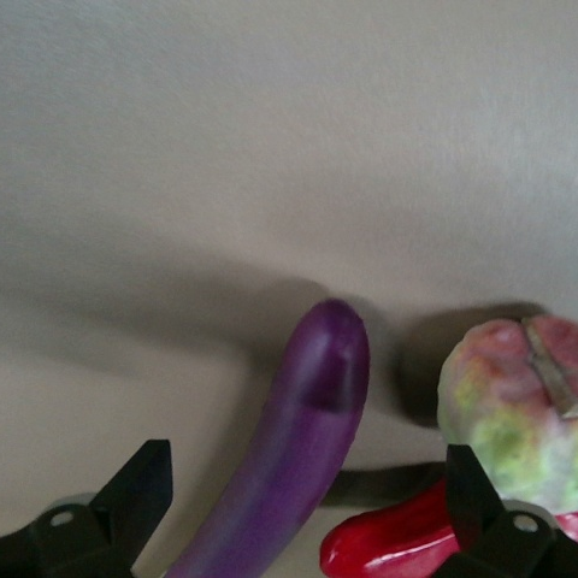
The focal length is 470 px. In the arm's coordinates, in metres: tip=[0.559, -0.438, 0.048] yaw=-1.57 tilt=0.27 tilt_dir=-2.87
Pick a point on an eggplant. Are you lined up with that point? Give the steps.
Eggplant: at (292, 447)
Spot straight below the gripper: (308, 450)
Error right in the image ≈ -0.006 m
Error up in the image ≈ 0.000 m
Image right, in the arm's axes = (cos(yaw), sin(yaw)) = (cos(-1.57), sin(-1.57)) = (0.001, -1.000)
Image up, in the arm's axes = (-sin(yaw), cos(yaw)) = (1.000, 0.001)
Move = error right × image right + error up × image up = -0.006 × (0.001, -1.000) + 0.000 × (1.000, 0.001) = (0.000, 0.006) m
New position = tip + move = (0.559, -0.438) + (0.000, 0.006) = (0.559, -0.432) m
Distance to move = √(0.000² + 0.006²) = 0.006 m
Lined up (within 0.02 m)? 0.006 < 0.02, so yes
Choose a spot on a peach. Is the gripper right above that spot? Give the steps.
Peach: at (547, 417)
Spot straight below the gripper: (308, 450)
Error right in the image ≈ 0.081 m
Error up in the image ≈ 0.020 m
Image right, in the arm's axes = (cos(yaw), sin(yaw)) = (cos(-1.57), sin(-1.57)) = (0.001, -1.000)
Image up, in the arm's axes = (-sin(yaw), cos(yaw)) = (1.000, 0.001)
Move = error right × image right + error up × image up = 0.081 × (0.001, -1.000) + 0.020 × (1.000, 0.001) = (0.020, -0.081) m
New position = tip + move = (0.559, -0.438) + (0.020, -0.081) = (0.579, -0.519) m
Distance to move = √(0.020² + (-0.081)²) = 0.083 m
Lined up (within 0.02 m)? 0.083 ≥ 0.02, so no
